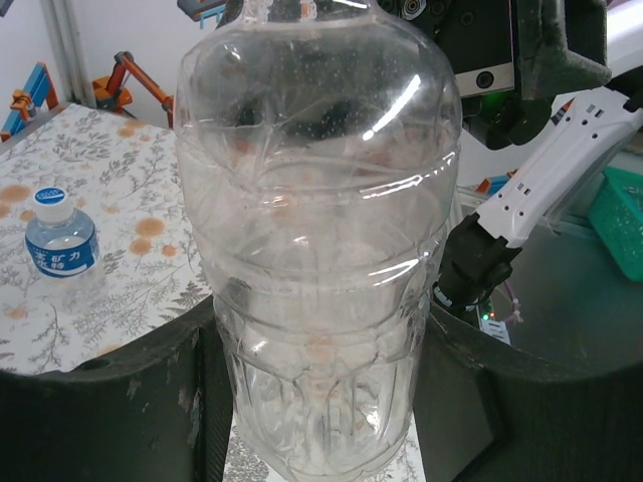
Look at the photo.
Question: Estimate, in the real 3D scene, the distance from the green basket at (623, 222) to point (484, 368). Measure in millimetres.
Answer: Best guess: 871 millimeters.

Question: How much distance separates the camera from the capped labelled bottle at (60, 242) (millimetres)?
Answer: It's 392 millimeters away.

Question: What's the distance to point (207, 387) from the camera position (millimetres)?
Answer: Around 103 millimeters.

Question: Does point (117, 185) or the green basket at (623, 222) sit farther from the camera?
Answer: The green basket at (623, 222) is the more distant one.

